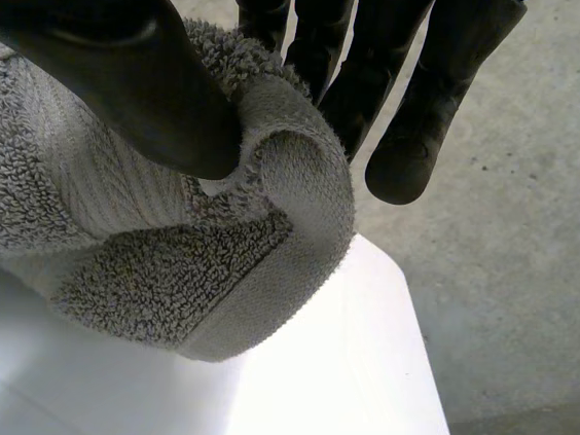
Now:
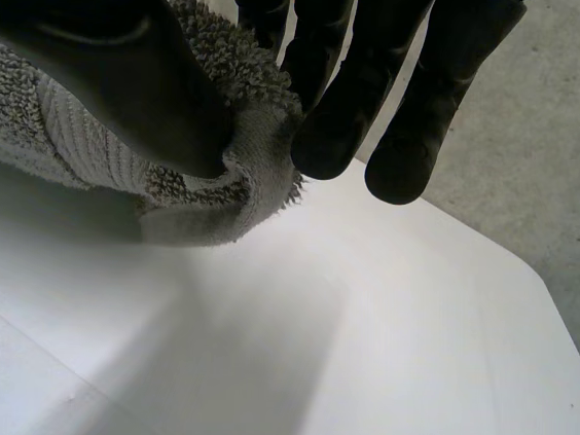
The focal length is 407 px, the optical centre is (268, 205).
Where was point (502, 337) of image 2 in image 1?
[360, 320]
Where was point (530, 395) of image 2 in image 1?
[374, 366]
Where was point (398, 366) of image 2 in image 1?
[264, 341]
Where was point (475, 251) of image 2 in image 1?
[350, 247]
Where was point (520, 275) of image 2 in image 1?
[386, 269]
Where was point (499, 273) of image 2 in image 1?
[367, 267]
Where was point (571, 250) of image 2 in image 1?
[427, 250]
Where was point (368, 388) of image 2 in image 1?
[235, 359]
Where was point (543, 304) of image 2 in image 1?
[400, 294]
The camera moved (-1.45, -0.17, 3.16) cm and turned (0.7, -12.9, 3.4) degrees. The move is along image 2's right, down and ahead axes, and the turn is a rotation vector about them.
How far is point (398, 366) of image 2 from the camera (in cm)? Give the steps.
Match in image 1: (264, 341)
Lens distortion: small
Corrected for the turn = (264, 341) rotated by (-0.7, 12.9, -3.4) degrees = (366, 347)
Disparity in x = 366 - 398 = -32 px
Pixels from centre = 366 - 268 = 98 px
Depth = (focal length * move right - pixels from centre * move ahead) / disparity = (407 * (-1.45) - 98 * 3.16) / (-32) = (-590.15 - 309.68) / (-32) = -899.83 / (-32) = 28.1 cm
